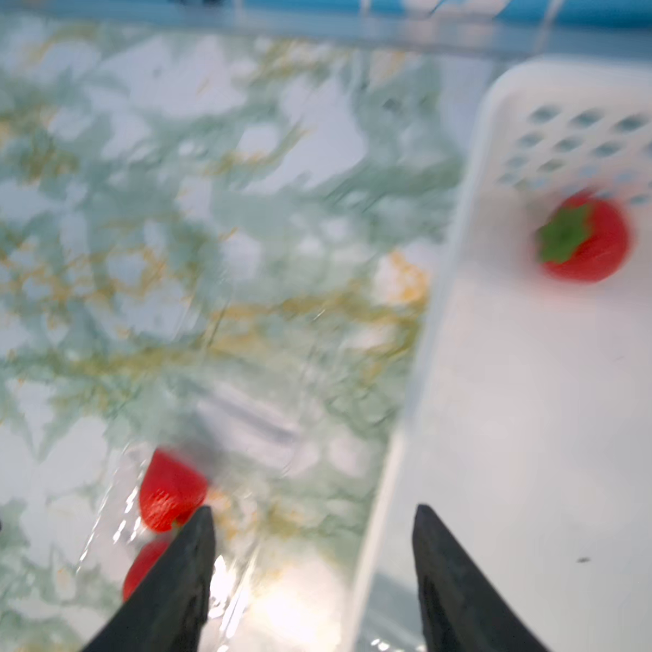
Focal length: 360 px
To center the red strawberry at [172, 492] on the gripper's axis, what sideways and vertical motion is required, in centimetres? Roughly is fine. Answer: 8 to the left, 10 down
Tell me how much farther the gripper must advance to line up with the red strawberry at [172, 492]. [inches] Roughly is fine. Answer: 3
